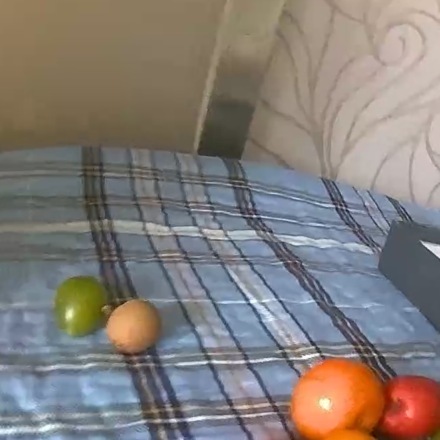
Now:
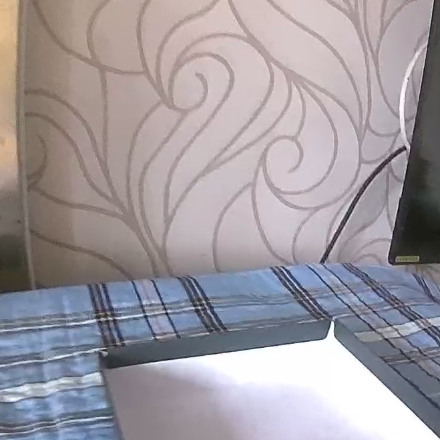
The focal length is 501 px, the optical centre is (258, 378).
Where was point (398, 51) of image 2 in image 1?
out of view
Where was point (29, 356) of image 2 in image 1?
[289, 216]
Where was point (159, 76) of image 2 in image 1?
[374, 30]
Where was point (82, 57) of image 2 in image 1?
out of view
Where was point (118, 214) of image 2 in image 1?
[310, 132]
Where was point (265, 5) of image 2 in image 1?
out of view
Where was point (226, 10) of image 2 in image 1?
out of view
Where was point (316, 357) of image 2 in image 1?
out of view
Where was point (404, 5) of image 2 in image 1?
out of view
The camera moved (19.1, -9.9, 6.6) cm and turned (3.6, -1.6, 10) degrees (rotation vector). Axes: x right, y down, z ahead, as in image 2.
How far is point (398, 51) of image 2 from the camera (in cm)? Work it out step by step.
Same point in image 1: out of view, so can't triangulate
Estimated depth: about 54.5 cm
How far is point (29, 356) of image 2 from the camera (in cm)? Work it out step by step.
Same point in image 1: (289, 216)
Lens distortion: too large to triangulate
Estimated depth: about 35.3 cm
